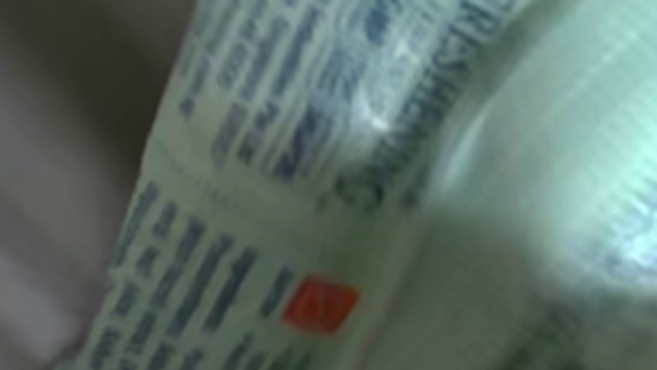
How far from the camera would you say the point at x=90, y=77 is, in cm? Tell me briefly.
Maybe 8.2 cm.
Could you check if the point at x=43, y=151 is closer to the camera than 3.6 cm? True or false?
False
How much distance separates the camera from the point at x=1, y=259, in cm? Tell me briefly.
Around 9.0 cm.
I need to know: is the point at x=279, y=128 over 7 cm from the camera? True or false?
True
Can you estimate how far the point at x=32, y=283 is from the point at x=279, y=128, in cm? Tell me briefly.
Roughly 3.8 cm in a straight line.
